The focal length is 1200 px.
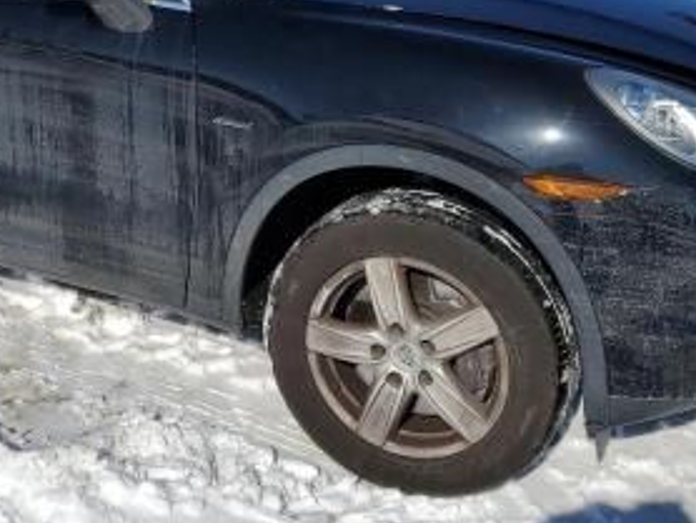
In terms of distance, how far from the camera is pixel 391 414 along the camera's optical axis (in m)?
3.11

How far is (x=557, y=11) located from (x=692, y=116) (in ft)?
1.61

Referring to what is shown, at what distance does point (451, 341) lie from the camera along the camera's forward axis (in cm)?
301

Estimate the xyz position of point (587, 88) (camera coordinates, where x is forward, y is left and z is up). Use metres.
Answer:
(2.86, -0.56, 0.41)

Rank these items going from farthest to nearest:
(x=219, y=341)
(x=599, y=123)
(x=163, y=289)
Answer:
(x=219, y=341)
(x=163, y=289)
(x=599, y=123)

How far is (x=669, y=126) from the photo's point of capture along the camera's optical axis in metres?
2.87

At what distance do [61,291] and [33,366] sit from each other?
607 millimetres

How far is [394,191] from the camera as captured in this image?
3.03 m

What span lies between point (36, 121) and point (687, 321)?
1.80 metres

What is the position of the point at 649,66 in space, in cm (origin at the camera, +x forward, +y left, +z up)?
(297, -72, 48)

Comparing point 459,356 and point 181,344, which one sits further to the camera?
point 181,344

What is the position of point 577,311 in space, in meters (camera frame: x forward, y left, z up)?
(2.92, -0.53, -0.11)

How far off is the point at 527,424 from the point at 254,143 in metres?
0.96

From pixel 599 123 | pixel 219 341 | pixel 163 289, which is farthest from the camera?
pixel 219 341

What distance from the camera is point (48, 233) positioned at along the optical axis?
11.2ft

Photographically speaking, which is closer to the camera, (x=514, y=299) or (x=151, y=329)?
(x=514, y=299)

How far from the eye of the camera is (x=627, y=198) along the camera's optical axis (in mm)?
2802

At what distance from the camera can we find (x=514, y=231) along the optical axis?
2969mm

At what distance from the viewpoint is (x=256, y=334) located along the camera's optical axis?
338 centimetres

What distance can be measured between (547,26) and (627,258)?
0.64m

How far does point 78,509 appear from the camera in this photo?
2.90 metres

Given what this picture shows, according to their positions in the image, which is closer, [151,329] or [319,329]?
[319,329]

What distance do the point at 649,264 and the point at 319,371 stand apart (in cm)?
86
